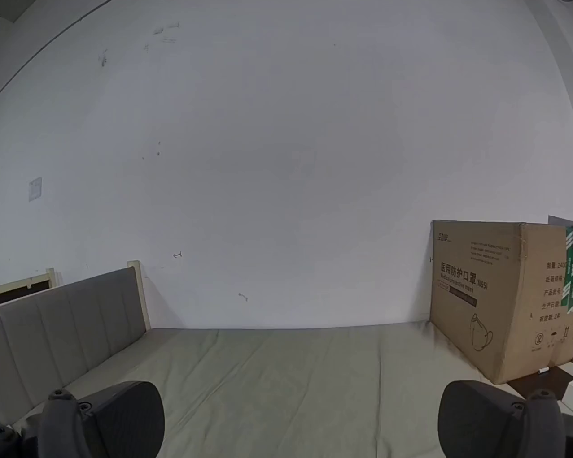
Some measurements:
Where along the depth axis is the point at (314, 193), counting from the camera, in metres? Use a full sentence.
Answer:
From the lens, the point at (314, 193) is about 1.155 metres away.
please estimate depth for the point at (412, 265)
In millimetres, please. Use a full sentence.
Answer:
From the lens, the point at (412, 265) is about 1111 millimetres away.
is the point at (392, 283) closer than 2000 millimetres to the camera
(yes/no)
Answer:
Yes
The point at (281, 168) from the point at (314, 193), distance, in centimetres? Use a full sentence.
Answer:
The 3D distance between the point at (281, 168) and the point at (314, 193) comes to 19.2 centimetres.
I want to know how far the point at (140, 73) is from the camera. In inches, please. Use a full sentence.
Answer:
Looking through the camera, the point at (140, 73) is about 49.0 inches away.
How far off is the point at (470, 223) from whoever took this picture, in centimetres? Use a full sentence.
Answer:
The depth of the point at (470, 223) is 76.6 centimetres.
